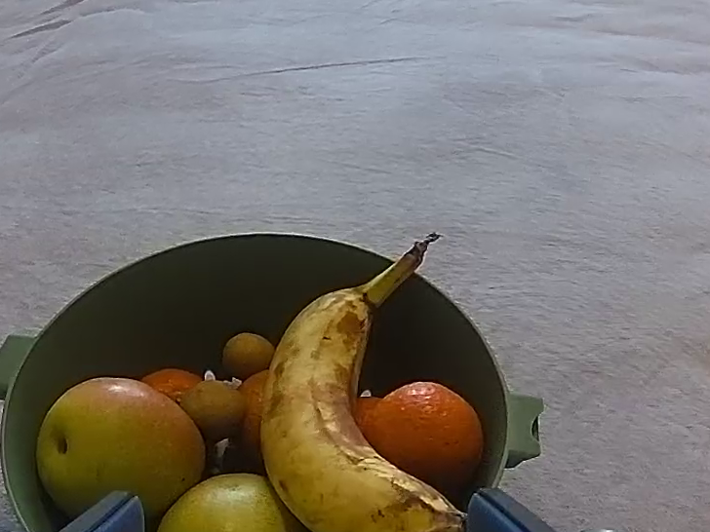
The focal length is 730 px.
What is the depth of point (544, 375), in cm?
37.4
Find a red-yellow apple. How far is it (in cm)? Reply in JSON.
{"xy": [116, 445], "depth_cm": 26.0}
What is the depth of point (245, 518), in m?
0.26
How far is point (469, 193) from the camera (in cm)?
50.7
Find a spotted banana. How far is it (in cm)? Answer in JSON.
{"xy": [326, 431], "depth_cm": 26.2}
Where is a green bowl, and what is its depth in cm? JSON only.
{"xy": [106, 314], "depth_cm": 32.4}
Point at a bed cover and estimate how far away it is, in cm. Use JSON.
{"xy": [399, 90], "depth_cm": 63.9}
